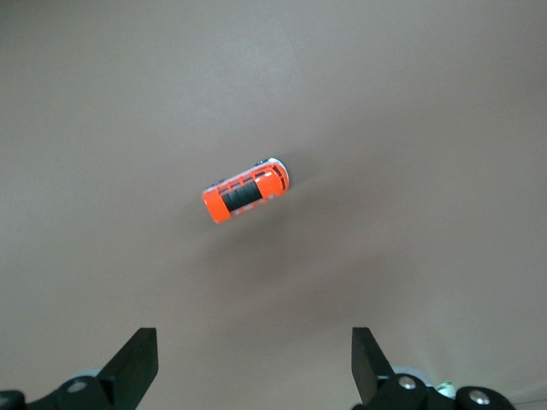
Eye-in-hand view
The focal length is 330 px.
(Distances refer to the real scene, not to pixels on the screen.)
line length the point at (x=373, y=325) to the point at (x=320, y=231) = 20.2 cm
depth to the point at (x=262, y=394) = 60.7 cm
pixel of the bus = (x=245, y=190)
